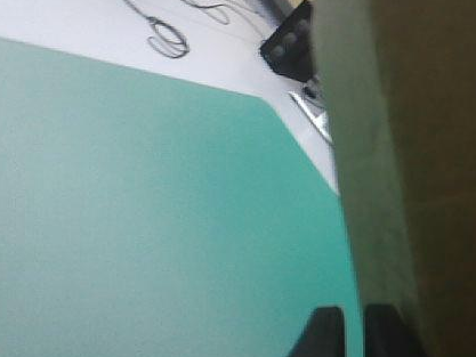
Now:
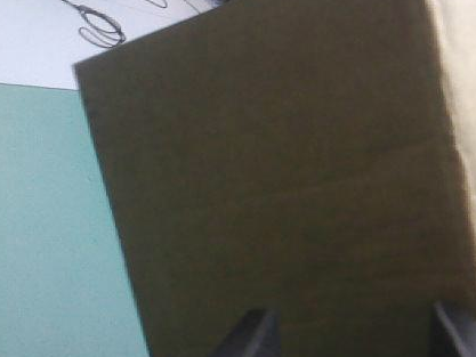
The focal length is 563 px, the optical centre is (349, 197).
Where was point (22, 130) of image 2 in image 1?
[133, 106]
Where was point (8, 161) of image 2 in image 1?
[123, 131]
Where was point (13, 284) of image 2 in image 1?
[130, 235]
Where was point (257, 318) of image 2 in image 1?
on the gripper
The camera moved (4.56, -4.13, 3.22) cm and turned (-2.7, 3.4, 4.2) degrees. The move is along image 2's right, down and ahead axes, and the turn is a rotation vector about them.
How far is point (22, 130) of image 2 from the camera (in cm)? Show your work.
Same point in image 1: (133, 106)
Lens distortion: small
Corrected for the turn = (133, 106) rotated by (2.7, -3.4, -4.2) degrees = (84, 94)
Shift in x = 84 − 22 = 62 px
Pixels from centre = 84 − 349 = -265 px
Depth = (focal length × move right − pixels from centre × move ahead) ÷ shift = (563 × 4.56 − (-265) × 3.22) ÷ 62 = (2567.28 − (-853.3)) ÷ 62 = 3420.58 ÷ 62 = 55.2 cm
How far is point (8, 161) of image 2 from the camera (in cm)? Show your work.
Same point in image 1: (123, 131)
Lens distortion: too large to triangulate
Depth by eye ≈ 51.5 cm
